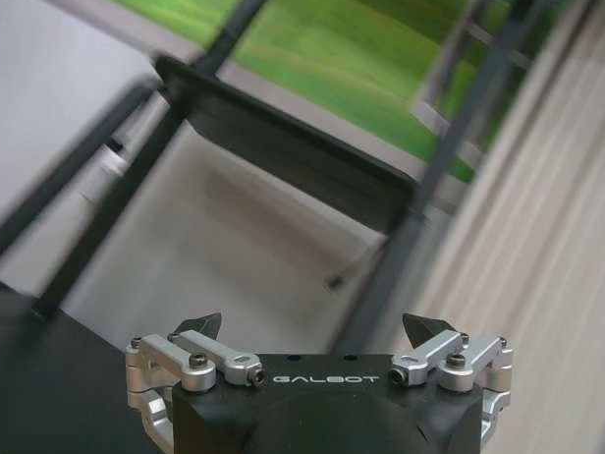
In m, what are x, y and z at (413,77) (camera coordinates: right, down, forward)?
(0.267, -0.359, 0.928)

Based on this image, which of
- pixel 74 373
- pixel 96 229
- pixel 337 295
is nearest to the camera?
pixel 74 373

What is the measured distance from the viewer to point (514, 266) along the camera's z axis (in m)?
0.691

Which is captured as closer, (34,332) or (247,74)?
(34,332)

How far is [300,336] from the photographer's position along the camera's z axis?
2.659ft

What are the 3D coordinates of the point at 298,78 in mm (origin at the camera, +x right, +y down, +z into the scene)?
(-11, -359, 931)

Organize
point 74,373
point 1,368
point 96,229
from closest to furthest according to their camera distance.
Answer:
point 1,368 → point 74,373 → point 96,229

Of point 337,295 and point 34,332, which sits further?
point 337,295

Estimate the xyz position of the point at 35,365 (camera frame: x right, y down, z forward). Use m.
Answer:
(-0.390, 0.202, 0.546)

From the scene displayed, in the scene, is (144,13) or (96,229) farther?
(144,13)

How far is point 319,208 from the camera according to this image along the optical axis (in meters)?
0.866

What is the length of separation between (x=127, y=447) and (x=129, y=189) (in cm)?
46.5

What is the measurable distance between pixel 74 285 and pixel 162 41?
0.627m

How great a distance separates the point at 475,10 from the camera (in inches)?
37.83

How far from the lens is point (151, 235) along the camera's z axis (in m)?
0.859

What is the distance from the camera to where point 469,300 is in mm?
679

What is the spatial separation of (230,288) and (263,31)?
634mm

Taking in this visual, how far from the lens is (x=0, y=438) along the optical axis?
0.385 meters

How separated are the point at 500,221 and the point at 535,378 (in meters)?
0.275

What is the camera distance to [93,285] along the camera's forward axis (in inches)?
32.83

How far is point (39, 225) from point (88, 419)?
0.553m

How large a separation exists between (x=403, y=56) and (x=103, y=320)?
92.3 centimetres

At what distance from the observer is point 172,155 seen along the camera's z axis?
0.896 m
